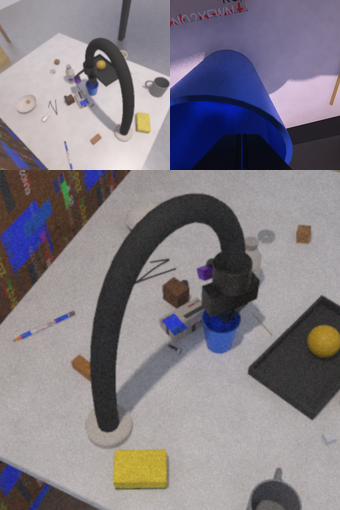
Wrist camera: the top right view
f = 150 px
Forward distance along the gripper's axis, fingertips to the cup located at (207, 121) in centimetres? around 3.5 cm
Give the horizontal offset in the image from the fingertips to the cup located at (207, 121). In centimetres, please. left by 3.1 cm
